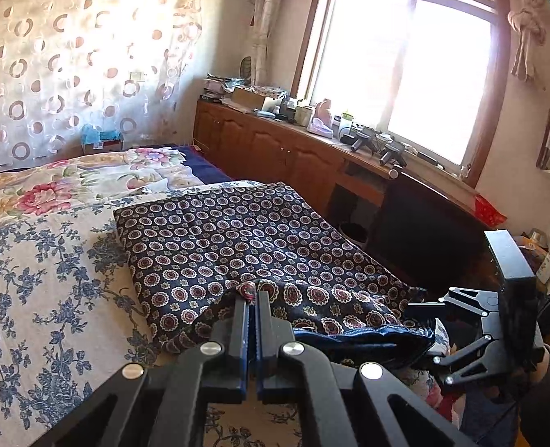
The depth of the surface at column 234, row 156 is 73.3 inches.
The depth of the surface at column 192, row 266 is 9.9 inches.
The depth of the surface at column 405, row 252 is 31.8 inches.
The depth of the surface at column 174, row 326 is 7.2 inches.
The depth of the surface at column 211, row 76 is 74.2 inches.
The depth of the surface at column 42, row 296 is 6.6 inches.
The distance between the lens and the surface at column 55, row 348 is 5.4 inches.
